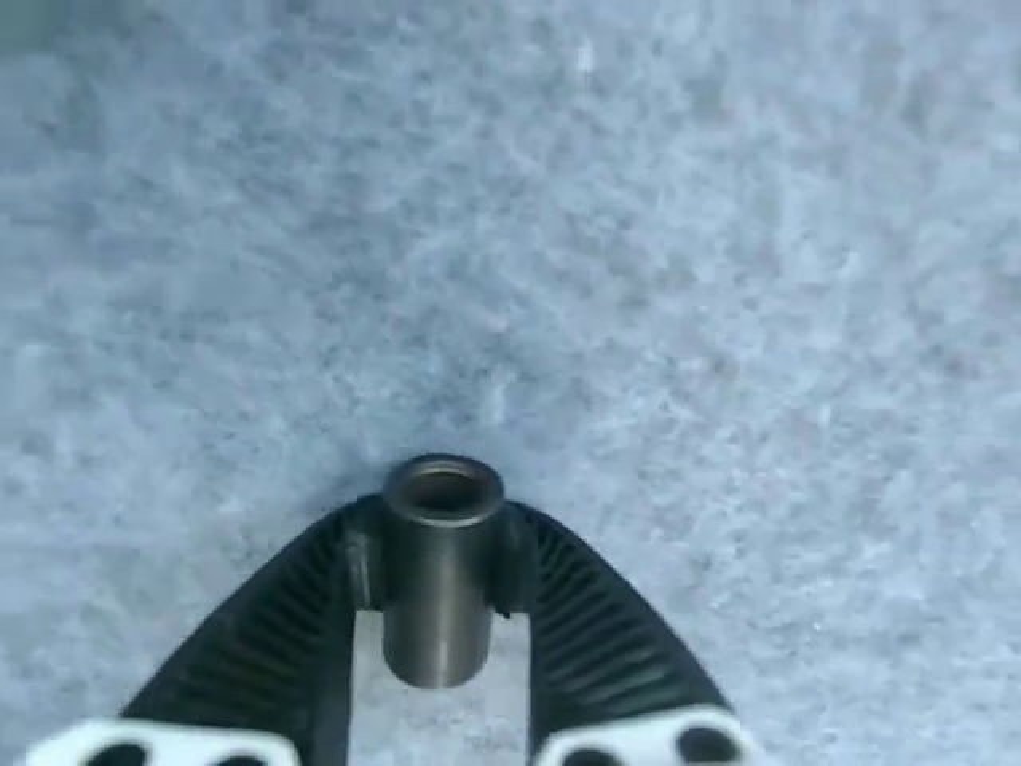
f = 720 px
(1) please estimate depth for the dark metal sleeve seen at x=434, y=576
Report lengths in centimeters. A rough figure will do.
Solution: Approx. 11 cm.
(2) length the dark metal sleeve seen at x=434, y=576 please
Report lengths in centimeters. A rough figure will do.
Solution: Approx. 4 cm.
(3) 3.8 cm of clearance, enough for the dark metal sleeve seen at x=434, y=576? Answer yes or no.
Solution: Yes.
